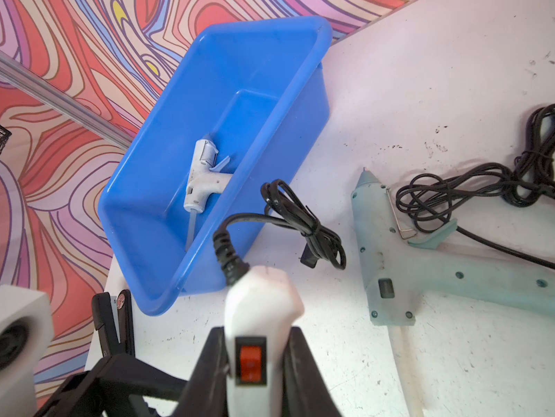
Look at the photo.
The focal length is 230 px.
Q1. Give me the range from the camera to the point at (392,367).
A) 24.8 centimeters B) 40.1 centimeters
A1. A) 24.8 centimeters

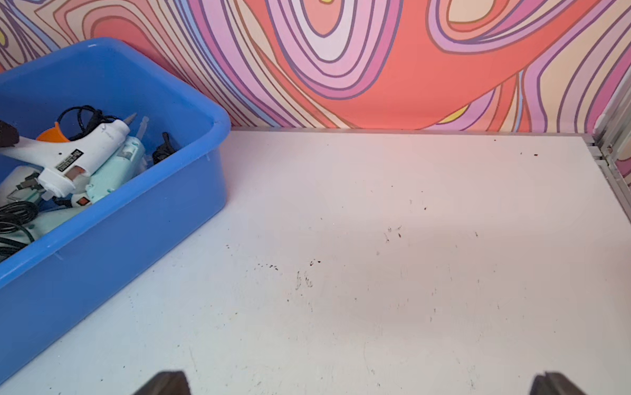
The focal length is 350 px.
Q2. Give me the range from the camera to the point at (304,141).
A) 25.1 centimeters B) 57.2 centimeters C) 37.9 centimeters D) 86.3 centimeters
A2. B) 57.2 centimeters

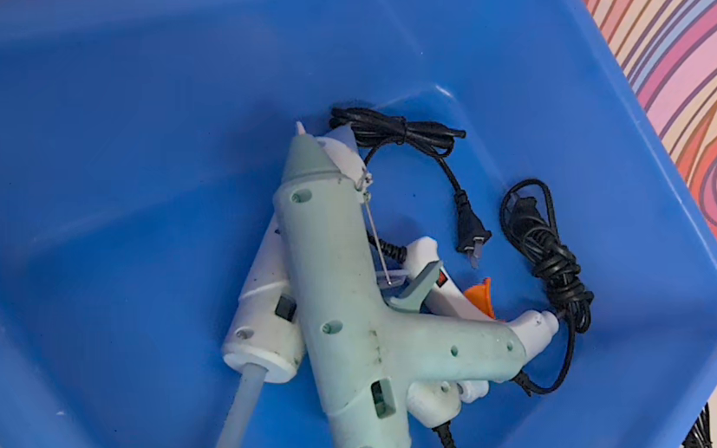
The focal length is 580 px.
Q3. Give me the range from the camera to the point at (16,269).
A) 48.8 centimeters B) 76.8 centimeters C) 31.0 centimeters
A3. C) 31.0 centimeters

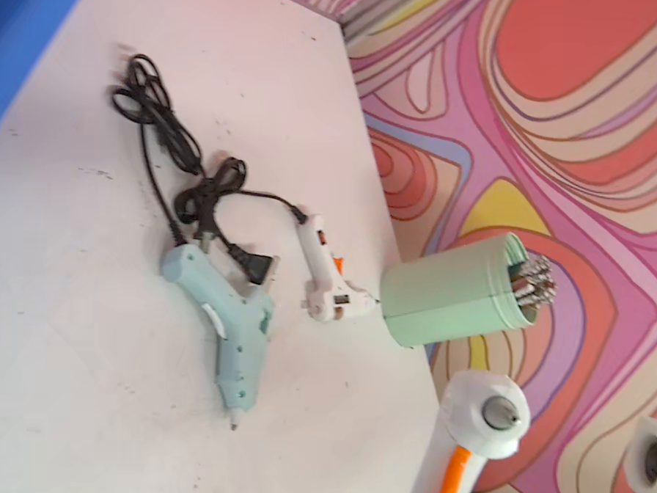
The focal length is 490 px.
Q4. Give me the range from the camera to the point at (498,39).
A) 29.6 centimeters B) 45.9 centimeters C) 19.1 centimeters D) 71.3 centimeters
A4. D) 71.3 centimeters

